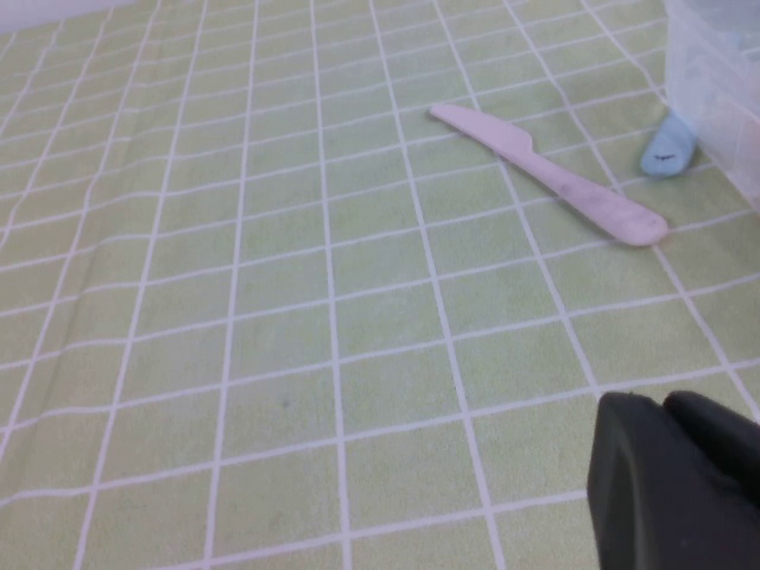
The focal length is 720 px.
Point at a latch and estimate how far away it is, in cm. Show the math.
Location: (667, 147)
Endpoints: (651, 137), (691, 161)
Size in pixels = sqrt((691 - 651)^2 + (161 - 137)^2) = 47 px
Physical size ≈ 2.6 cm
Depth = focal length * physical size / size in pixels = 720 * 2.6 / 47 = 39.8 cm
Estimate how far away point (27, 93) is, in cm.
63.8
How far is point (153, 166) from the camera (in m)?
0.49
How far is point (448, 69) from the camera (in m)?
0.51
